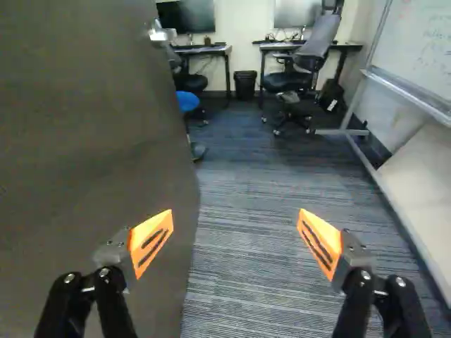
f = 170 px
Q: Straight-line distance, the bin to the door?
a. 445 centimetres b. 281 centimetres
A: b
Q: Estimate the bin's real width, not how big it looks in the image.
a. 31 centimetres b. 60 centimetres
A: a
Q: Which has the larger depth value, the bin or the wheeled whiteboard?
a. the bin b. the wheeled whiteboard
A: a
